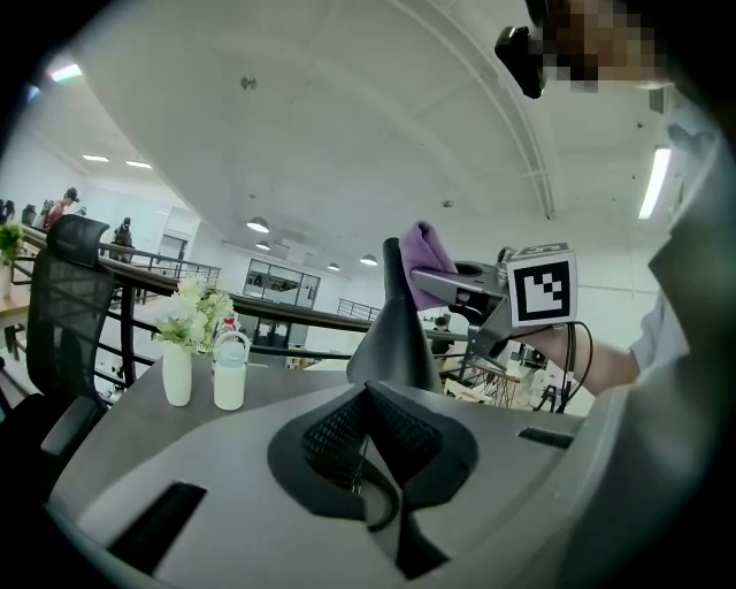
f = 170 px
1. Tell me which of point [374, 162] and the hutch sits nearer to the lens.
The camera can't see the hutch from here.
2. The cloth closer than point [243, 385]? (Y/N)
Y.
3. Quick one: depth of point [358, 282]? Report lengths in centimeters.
Roughly 746.7 cm.
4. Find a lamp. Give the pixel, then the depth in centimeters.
[398, 334], 22.6 cm
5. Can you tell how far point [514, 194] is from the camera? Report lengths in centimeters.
242.6 cm or so.
